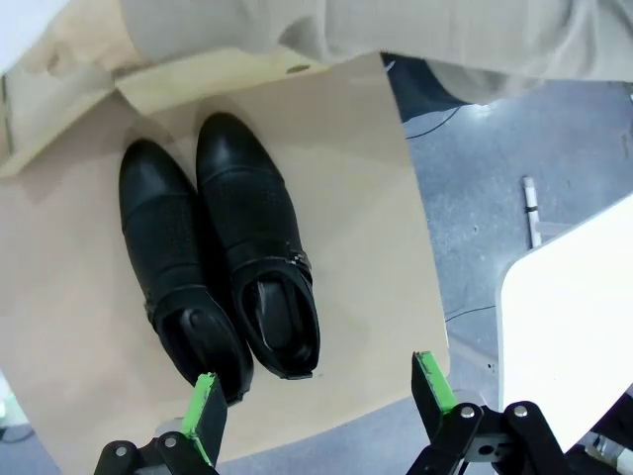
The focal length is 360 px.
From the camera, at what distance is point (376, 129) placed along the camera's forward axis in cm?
40.2

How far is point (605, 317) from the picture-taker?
1.864ft

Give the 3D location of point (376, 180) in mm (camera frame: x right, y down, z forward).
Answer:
(69, -75, 409)

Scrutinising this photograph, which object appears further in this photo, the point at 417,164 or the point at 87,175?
the point at 417,164

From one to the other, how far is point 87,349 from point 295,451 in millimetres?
1326

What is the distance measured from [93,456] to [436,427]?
489 millimetres

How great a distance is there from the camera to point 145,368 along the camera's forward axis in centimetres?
37.1

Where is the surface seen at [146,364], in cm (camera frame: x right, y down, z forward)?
(-19.7, 13.8, 37.1)

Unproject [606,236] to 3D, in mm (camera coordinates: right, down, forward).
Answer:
(566, -19, 539)

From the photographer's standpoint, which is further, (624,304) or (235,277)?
(624,304)

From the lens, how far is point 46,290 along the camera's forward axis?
0.333 m

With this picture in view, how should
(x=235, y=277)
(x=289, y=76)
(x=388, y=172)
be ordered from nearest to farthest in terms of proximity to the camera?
(x=235, y=277) → (x=289, y=76) → (x=388, y=172)

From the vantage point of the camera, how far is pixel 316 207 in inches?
15.57

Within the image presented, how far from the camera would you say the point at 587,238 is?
1.707ft

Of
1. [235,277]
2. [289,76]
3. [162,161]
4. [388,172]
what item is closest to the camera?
[235,277]

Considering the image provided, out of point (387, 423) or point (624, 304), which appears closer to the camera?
point (624, 304)

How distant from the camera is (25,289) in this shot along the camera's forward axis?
32.6cm

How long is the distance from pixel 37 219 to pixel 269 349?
0.303m

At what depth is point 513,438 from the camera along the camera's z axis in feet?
0.263

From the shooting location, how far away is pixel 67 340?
0.345m

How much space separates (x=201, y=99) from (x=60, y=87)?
0.578 feet

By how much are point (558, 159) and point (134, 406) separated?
6.647ft

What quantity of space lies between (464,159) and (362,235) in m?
1.220
